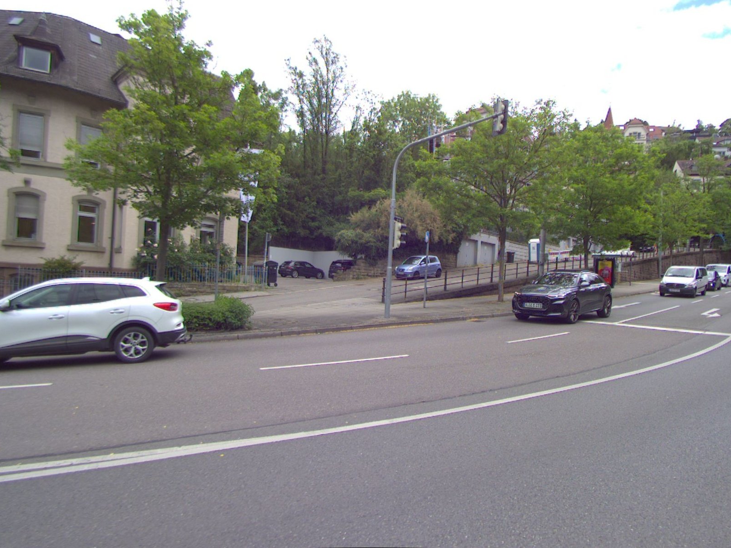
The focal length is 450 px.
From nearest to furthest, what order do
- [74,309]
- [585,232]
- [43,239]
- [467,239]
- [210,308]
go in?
[74,309]
[210,308]
[43,239]
[585,232]
[467,239]

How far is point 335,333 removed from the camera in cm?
1211

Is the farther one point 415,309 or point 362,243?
point 362,243

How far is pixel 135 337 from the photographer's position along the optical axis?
8.61m

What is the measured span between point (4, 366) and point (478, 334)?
1000cm

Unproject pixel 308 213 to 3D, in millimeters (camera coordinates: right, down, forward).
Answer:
(-5323, -5460, 42044)

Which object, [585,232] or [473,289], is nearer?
[473,289]

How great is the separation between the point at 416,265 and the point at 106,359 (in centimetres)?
2163

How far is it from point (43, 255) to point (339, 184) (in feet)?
93.1

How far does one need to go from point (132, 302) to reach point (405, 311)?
9.20 m

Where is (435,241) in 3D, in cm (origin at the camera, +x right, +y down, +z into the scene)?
(550, -244, 3530)

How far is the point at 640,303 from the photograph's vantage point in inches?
801

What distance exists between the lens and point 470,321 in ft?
47.4

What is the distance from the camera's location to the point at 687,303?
20853 mm

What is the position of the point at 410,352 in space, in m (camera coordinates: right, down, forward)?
(0.92, 1.54, 9.18)

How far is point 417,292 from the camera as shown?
67.0 feet

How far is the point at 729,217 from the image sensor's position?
5903 centimetres

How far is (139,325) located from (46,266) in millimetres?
15033

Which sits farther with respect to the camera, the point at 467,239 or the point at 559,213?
the point at 467,239

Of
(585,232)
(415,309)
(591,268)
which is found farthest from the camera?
(591,268)

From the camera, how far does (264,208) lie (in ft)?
128

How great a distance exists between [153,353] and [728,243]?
7326 cm

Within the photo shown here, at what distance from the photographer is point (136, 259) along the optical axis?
22194mm
